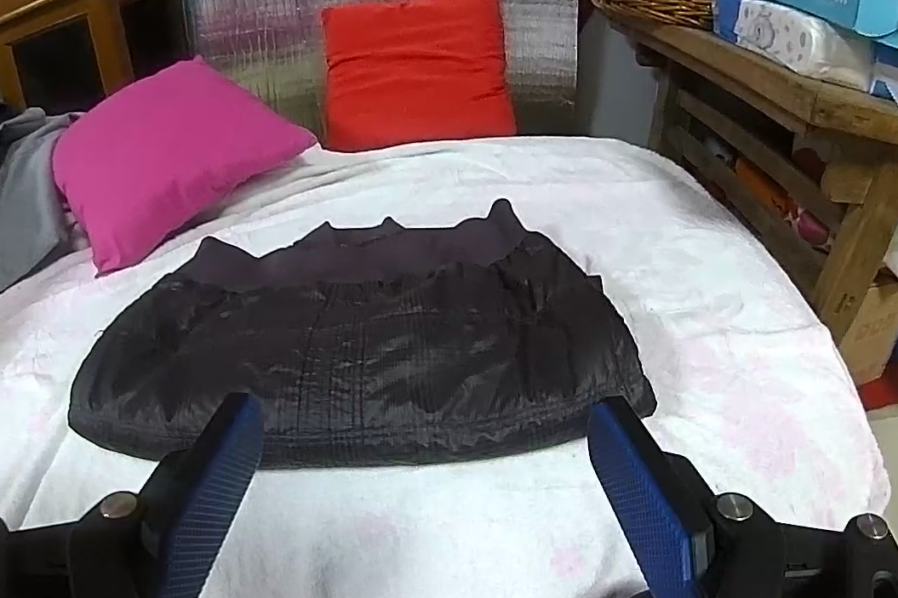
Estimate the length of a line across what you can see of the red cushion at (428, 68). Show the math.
Physical size ≈ 40.4 cm
Opposite edges: (324, 79), (506, 60)
Apparent size = √((506 − 324)² + (79 − 60)²) = 183 px
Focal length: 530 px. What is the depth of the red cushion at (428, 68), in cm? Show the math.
Depth = focal length × physical size ÷ apparent size = 530 × 40.4 ÷ 183 = 117.0 cm
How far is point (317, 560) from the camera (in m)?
0.353
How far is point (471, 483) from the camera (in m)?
0.393
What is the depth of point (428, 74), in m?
1.064
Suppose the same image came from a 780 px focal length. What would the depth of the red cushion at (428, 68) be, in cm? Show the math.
Depth = focal length × physical size ÷ apparent size = 780 × 40.4 ÷ 183 = 172.2 cm
